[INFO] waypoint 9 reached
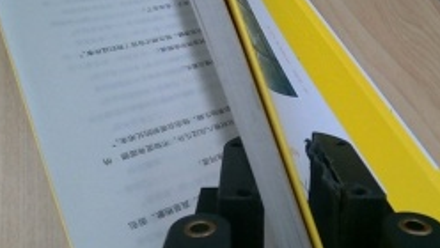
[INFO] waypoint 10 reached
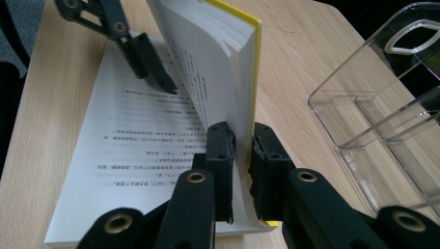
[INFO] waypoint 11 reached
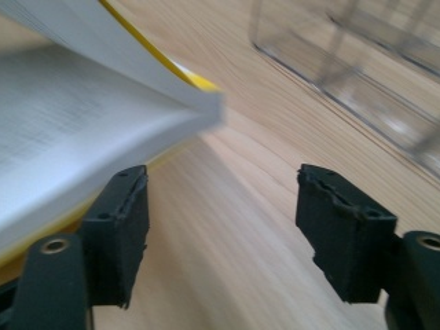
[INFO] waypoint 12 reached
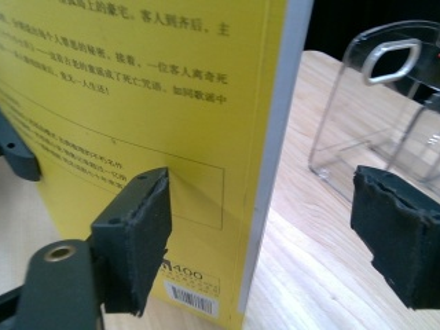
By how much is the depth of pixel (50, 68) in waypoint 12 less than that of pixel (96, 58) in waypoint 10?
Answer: 5.0 inches
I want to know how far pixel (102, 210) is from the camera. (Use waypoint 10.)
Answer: approx. 6.3 inches
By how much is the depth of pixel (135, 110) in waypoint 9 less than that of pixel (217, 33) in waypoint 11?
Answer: 4.6 inches
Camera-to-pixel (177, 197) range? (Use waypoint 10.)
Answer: approx. 2.5 inches
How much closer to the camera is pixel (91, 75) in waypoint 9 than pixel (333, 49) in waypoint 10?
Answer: 10.2 inches
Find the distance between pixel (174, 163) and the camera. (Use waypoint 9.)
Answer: approx. 6.0 inches
